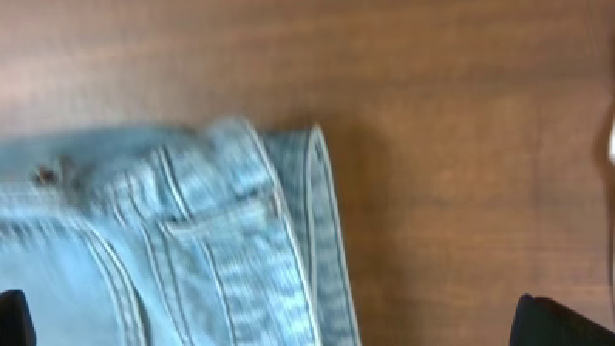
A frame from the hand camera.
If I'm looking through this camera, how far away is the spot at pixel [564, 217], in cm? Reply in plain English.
The z-distance from the camera to the spot at pixel [564, 217] is 24.2 centimeters.

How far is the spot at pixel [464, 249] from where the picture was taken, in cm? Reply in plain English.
Relative to the camera, the spot at pixel [464, 249] sits at a depth of 25.2 centimeters.

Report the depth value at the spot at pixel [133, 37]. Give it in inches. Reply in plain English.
Looking through the camera, the spot at pixel [133, 37] is about 10.7 inches away.

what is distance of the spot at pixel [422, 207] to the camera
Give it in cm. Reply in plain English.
From the viewpoint of this photo, the spot at pixel [422, 207] is 25.3 centimeters away.

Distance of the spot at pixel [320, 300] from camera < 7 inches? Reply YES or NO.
NO

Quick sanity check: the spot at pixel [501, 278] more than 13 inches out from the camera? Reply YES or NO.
NO

